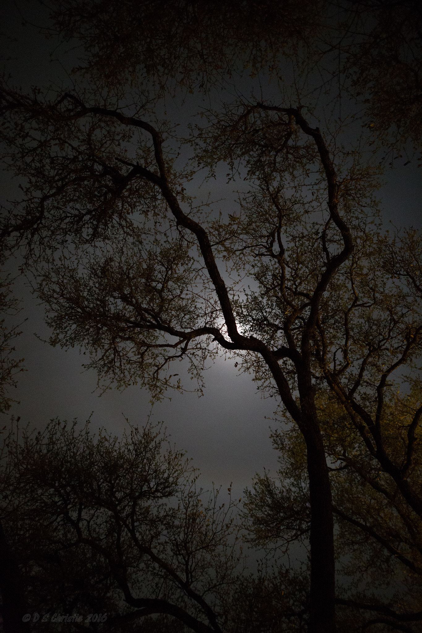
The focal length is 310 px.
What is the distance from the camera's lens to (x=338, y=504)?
1196cm

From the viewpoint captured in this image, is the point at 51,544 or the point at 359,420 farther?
the point at 359,420

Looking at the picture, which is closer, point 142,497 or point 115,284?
point 115,284

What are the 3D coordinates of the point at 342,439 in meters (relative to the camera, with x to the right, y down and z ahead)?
(3.79, 3.55, 8.89)

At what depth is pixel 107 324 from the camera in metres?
6.59

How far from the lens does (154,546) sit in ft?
28.0

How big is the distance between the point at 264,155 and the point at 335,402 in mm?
6928

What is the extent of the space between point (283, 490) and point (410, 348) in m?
7.45

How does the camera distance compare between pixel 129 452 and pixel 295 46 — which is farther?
pixel 129 452

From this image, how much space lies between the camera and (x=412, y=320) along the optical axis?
887cm

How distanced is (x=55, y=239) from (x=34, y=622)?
7.79m

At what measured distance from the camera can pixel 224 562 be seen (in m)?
8.82

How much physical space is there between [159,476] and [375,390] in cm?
739

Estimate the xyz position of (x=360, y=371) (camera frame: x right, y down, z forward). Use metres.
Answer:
(4.24, 1.56, 8.75)

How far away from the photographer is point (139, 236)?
778 centimetres

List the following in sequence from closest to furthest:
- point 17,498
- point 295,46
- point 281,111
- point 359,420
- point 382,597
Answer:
point 295,46 < point 281,111 < point 17,498 < point 359,420 < point 382,597

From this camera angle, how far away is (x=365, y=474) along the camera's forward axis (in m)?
8.01

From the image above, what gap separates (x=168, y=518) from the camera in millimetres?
9188

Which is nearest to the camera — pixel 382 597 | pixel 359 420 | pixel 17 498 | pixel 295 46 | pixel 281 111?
pixel 295 46

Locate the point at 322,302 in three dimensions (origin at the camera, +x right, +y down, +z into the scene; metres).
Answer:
(3.39, -0.44, 9.31)

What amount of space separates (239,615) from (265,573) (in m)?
1.53

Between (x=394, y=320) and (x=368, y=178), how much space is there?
4094 mm

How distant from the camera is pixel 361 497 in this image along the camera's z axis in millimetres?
11625
